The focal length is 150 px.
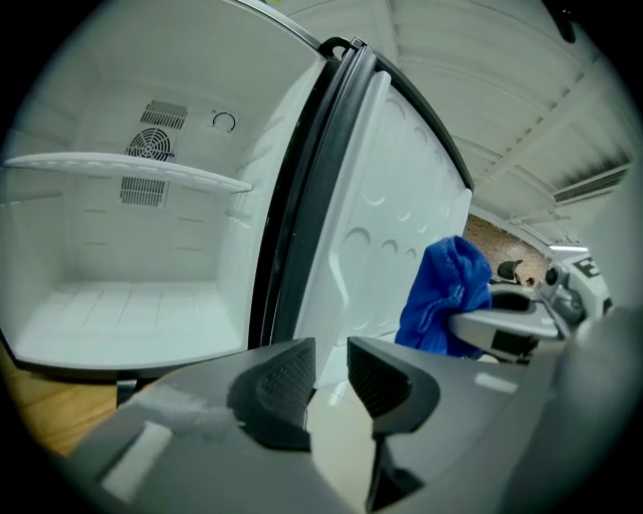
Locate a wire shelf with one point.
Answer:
(132, 172)

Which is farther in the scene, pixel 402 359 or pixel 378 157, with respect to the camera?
pixel 378 157

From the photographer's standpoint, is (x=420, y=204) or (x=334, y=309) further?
(x=420, y=204)

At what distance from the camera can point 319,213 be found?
129mm

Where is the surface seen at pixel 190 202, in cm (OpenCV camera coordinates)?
(-26.9, -11.7, 22.9)

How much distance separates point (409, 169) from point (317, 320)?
0.23m

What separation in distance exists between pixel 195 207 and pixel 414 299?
0.39 metres

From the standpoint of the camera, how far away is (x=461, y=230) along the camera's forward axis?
321 millimetres

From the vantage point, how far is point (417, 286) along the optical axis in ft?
0.42

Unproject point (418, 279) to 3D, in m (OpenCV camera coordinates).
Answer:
(0.085, 0.017, 0.128)

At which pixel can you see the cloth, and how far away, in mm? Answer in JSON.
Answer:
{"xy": [442, 296], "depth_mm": 106}

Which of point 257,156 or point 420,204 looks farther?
point 420,204

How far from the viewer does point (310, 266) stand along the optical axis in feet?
0.48

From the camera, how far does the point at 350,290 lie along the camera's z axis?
197 mm

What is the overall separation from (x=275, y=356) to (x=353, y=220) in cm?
14.3

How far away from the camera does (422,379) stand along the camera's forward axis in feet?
0.15

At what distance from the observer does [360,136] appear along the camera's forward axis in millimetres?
115

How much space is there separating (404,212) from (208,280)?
1.335 feet

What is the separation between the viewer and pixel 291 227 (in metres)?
0.13
